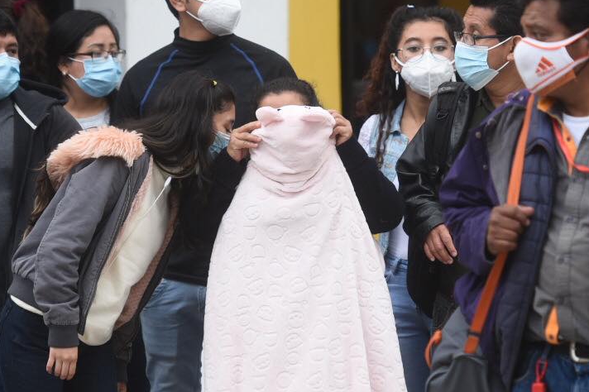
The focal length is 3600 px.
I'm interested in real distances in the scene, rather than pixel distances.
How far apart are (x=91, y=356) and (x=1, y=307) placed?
1.36 meters

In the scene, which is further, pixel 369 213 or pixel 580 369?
pixel 369 213

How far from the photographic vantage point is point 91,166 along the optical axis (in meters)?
10.9

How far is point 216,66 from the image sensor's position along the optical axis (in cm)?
1271

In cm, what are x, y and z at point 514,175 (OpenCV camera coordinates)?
(56, -5, 913)

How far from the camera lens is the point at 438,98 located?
38.7ft

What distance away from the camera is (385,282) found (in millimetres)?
11496

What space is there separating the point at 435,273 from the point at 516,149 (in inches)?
101

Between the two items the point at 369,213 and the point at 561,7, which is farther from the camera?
the point at 369,213

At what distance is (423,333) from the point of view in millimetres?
12243

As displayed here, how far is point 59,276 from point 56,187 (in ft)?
2.37

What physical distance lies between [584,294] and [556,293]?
107mm

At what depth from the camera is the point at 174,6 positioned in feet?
42.4

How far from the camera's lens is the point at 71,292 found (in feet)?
34.9

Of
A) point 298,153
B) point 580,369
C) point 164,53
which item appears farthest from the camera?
point 164,53

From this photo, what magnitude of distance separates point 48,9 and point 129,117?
7.64m

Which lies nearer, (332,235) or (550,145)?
(550,145)

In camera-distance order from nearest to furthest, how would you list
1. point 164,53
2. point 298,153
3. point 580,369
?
point 580,369 < point 298,153 < point 164,53

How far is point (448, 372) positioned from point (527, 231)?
466mm

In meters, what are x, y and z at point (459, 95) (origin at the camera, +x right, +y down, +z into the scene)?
(0.54, -0.33, 11.77)

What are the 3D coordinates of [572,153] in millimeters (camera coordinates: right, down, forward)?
(700, -107, 9056)

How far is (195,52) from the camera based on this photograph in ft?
42.0

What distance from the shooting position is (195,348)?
41.1ft
